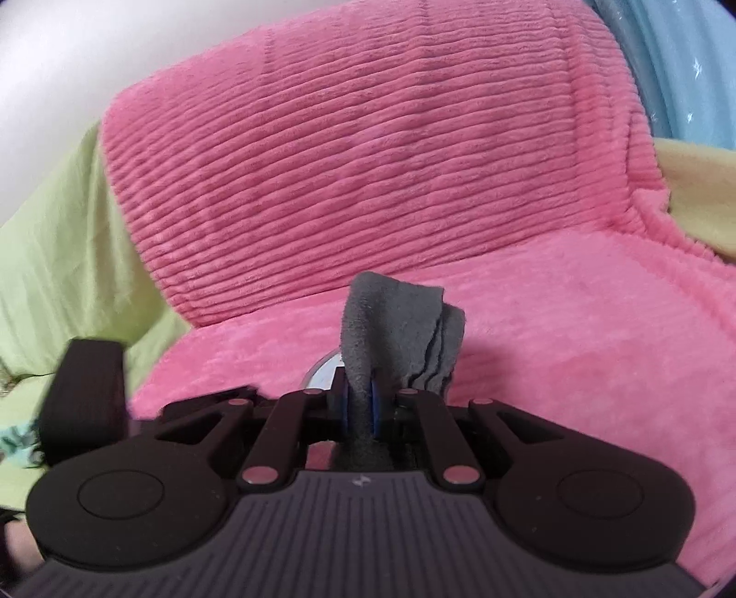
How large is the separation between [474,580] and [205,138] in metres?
0.473

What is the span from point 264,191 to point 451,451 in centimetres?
40.7

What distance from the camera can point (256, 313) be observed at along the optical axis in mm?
463

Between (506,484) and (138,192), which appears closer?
(506,484)

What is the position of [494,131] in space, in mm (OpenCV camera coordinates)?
(160, -216, 374)

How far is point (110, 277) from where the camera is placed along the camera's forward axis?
1.614 ft

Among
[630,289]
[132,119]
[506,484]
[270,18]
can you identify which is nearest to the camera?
[506,484]

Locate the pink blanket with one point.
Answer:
(368,161)

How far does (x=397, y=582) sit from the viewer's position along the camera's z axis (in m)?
0.034

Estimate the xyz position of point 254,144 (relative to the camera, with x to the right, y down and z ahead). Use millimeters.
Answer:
(-141, -196, 376)

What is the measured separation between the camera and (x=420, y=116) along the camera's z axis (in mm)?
364

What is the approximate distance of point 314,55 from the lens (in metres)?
0.336

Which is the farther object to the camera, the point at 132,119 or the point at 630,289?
the point at 132,119

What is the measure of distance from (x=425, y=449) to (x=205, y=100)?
0.464 metres

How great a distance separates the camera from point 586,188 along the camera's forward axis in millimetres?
398

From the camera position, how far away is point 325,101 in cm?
35.7

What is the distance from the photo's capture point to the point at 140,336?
56.2cm

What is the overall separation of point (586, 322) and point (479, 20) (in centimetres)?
38.4
